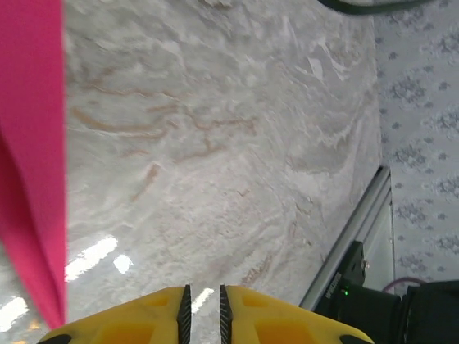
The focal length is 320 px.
Aligning with the paper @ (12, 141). Lateral correction? Vertical correction? No need to be exact.
0.07 m to the left; 0.04 m up

Can you tell how far the paper is from the camera? No need to be exact.
about 0.11 m

